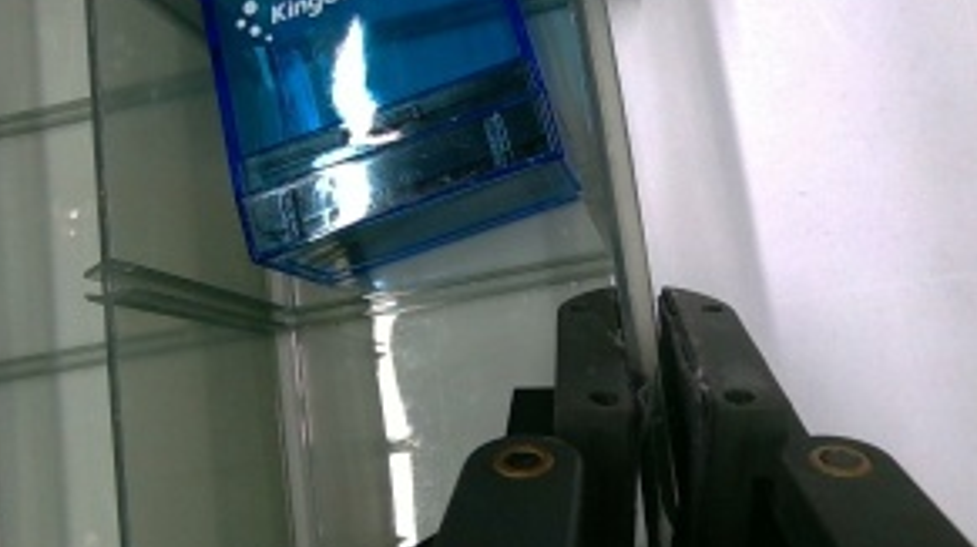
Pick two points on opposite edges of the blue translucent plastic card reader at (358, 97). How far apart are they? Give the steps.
Real size ≈ 4.9 cm
Edges: (225, 124), (535, 62)
Apparent size = sqrt((535 - 225)^2 + (124 - 62)^2) = 316 px
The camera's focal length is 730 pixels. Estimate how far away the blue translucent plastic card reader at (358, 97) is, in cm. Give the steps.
Distance = focal length * real size / apparent size = 730 * 4.9 / 316 = 11.3 cm
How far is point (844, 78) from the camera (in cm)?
11.9
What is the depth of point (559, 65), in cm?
11.3
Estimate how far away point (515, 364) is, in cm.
12.3
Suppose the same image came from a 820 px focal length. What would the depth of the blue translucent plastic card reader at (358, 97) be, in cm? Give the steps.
Distance = focal length * real size / apparent size = 820 * 4.9 / 316 = 12.7 cm
